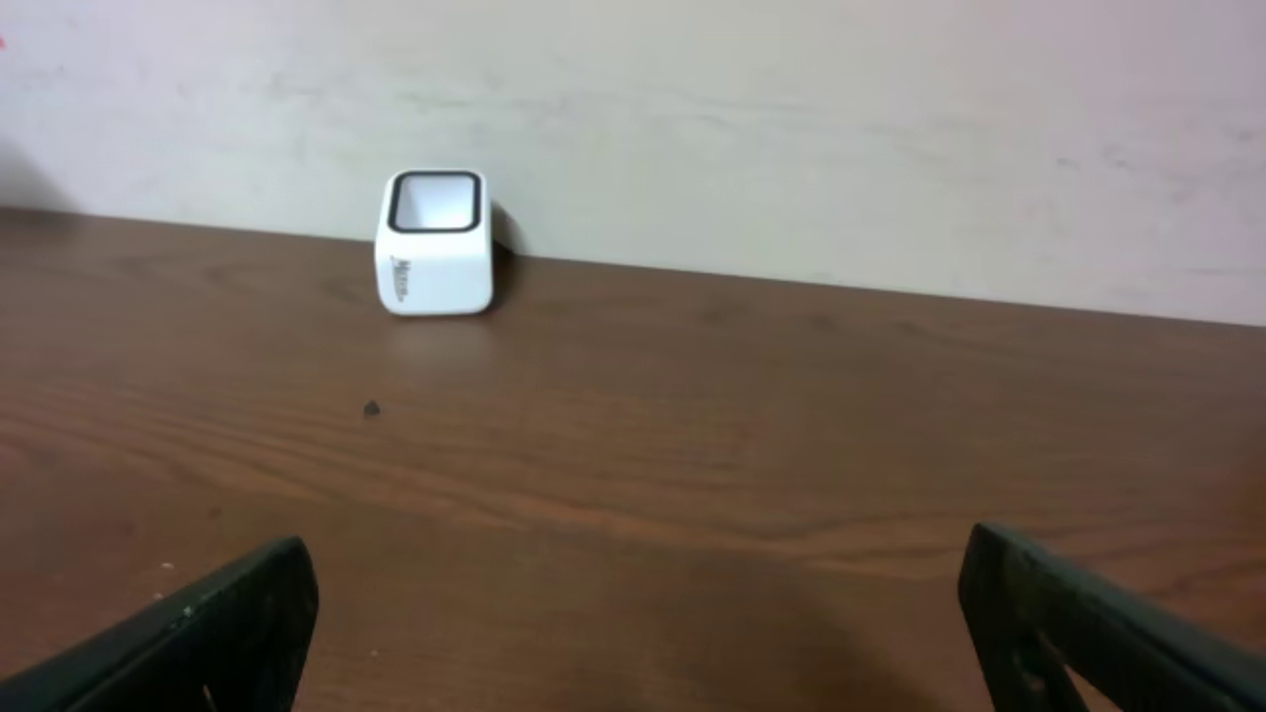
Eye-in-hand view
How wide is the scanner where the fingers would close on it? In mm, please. 88
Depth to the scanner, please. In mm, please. 473
